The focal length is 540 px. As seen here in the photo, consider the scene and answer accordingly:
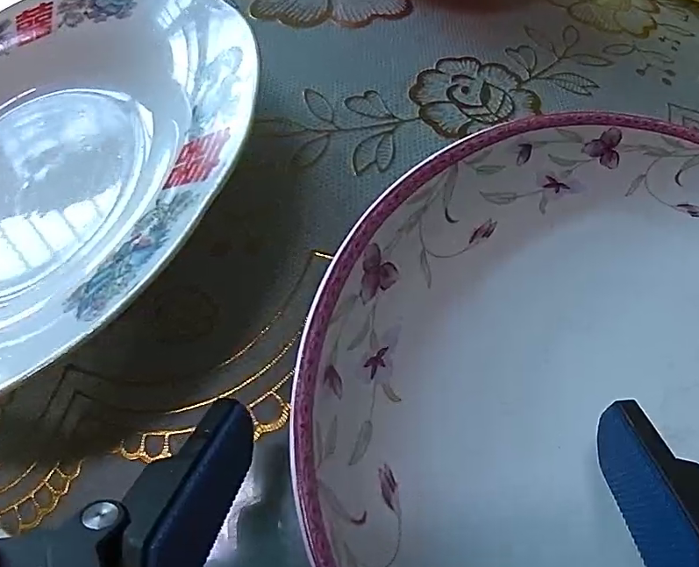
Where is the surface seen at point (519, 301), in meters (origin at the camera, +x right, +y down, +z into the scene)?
(0.050, 0.005, 0.153)

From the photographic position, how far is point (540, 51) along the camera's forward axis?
0.229 meters

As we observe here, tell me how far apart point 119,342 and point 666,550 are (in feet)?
0.507

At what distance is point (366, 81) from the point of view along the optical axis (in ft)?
0.708

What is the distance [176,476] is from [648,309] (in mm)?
142

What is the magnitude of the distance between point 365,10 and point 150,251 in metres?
0.180

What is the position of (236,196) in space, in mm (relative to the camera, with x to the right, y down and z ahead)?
(-40, -30, 186)

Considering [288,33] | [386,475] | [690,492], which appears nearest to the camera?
[690,492]

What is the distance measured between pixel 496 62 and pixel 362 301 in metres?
0.149

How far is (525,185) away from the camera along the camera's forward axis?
0.164 m

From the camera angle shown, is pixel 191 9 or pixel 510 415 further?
pixel 191 9

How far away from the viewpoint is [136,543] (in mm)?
72

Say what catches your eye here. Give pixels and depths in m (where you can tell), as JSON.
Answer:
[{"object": "white octagonal plate", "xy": [35, 191], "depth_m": 0.180}, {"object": "glass-topped counter", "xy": [342, 103]}, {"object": "large white plate", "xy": [544, 349], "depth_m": 0.147}]

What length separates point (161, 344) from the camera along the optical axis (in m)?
0.158

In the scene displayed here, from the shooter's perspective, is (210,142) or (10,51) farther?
(10,51)

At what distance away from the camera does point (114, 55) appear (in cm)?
20.1

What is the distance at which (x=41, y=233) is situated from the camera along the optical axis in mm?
171

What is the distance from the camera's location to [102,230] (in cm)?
17.2
